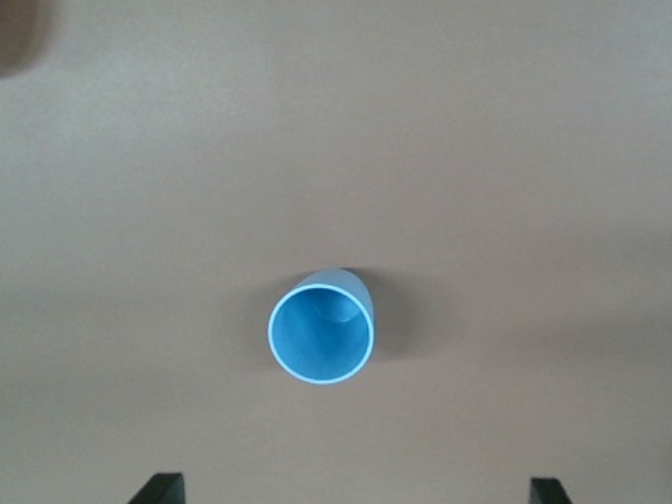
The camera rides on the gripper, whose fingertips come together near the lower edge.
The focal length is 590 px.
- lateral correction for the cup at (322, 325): Left.
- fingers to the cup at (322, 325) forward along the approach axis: 35.4 cm.
